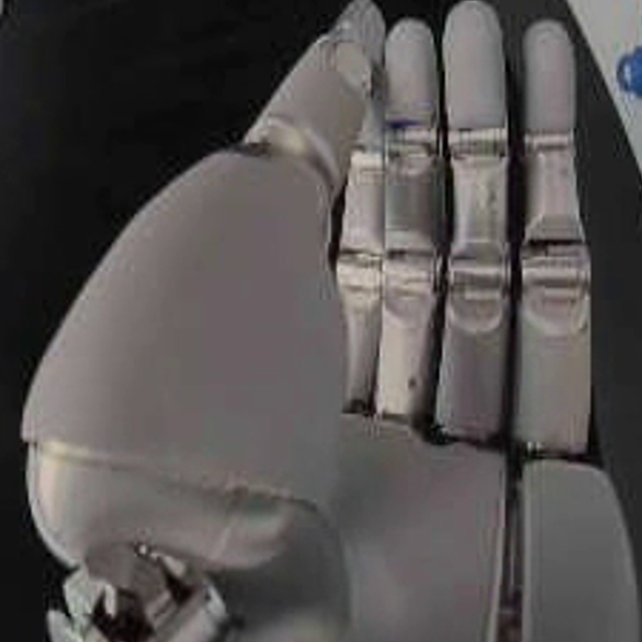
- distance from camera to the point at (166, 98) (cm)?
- About 76.0 cm.
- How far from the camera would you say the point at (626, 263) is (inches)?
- Maybe 8.5 in.
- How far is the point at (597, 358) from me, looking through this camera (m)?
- Roughly 0.275 m from the viewpoint.
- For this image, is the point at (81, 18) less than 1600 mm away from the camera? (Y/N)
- Y
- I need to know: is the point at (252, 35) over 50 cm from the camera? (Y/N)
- Y
